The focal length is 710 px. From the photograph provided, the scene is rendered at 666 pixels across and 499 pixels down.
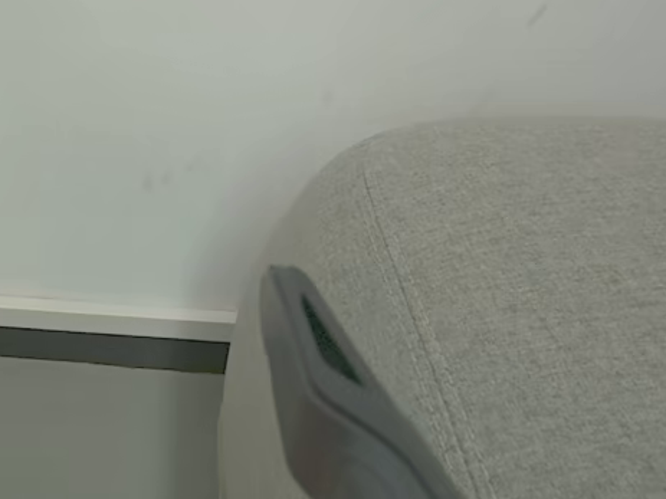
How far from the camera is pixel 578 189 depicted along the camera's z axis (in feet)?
1.024

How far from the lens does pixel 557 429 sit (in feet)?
0.728

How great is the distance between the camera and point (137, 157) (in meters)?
0.506

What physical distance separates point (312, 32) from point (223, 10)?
0.062 m

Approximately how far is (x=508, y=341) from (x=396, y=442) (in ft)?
0.583

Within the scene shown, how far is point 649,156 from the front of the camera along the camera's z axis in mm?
339

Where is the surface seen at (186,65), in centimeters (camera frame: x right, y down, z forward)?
(-9.9, -12.7, 47.0)

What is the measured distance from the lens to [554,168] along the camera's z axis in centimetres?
32.6

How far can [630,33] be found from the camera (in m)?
0.522

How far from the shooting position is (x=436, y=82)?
516 mm

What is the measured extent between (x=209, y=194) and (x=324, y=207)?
210 millimetres

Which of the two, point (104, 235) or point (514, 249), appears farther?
point (104, 235)

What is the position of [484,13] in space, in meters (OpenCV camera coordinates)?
(0.094, -0.154, 0.492)

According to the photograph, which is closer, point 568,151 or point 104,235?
point 568,151

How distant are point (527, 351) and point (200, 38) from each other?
12.32 inches

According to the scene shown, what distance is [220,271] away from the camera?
23.11 inches

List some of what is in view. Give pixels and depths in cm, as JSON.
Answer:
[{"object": "seat", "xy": [652, 312], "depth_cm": 25.5}]

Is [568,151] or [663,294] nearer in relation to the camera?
[663,294]
